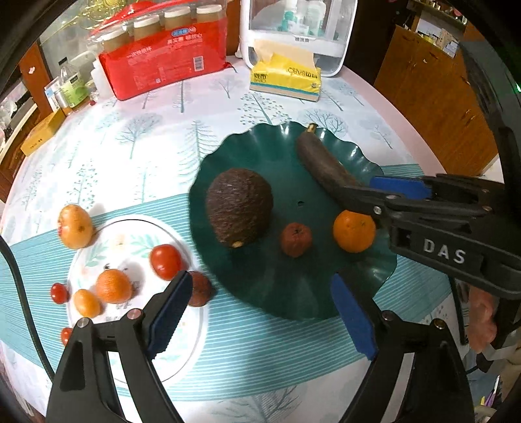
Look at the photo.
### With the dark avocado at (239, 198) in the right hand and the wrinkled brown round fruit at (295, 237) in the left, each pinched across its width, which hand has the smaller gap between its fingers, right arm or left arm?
left arm

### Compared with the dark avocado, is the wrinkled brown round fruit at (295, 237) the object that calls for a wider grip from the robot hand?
no

